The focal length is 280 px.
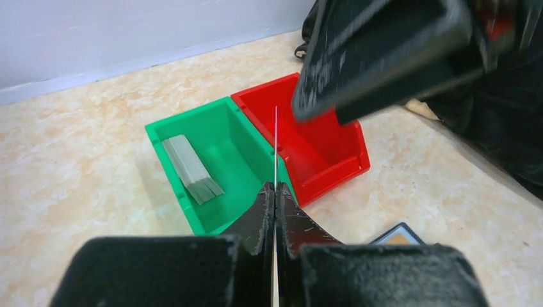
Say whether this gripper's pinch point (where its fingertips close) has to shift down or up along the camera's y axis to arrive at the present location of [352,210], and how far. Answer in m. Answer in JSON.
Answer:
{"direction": "down", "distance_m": 0.056}

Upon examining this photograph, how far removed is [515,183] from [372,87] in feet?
1.447

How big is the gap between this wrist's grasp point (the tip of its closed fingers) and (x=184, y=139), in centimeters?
25.2

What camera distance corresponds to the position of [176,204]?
0.365m

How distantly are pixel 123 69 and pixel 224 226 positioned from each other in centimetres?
46.2

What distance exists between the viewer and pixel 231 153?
423mm

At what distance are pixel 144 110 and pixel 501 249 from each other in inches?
22.34

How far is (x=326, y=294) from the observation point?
0.097 ft

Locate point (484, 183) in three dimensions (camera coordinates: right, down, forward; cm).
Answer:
(30.8, 4.5, 40.4)

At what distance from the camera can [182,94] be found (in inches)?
20.39

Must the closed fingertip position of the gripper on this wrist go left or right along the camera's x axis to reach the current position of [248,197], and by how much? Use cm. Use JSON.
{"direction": "left", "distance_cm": 3.7}

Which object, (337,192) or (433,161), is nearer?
(337,192)

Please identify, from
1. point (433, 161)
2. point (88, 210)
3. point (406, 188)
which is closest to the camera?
point (88, 210)

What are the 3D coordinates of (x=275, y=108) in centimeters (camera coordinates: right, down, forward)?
(-0.2, -7.3, 44.8)

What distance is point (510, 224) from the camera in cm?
36.2

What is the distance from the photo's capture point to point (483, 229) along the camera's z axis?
35.6cm

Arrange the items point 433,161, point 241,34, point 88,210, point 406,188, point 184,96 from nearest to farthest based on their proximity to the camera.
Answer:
1. point 88,210
2. point 406,188
3. point 433,161
4. point 184,96
5. point 241,34

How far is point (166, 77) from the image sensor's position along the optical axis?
1.808 feet

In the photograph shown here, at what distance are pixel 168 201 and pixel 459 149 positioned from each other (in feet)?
1.494

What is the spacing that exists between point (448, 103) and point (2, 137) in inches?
28.38

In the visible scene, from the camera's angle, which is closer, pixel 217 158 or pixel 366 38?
pixel 366 38

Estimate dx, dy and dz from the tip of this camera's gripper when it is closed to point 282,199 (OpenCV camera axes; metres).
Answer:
(0.003, 0.000, -0.032)

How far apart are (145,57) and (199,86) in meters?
0.163

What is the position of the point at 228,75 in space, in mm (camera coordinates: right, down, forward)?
(-98, -161, 565)

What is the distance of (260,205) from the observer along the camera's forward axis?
108 millimetres

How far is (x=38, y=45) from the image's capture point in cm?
48.8

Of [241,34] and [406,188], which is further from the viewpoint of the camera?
[241,34]
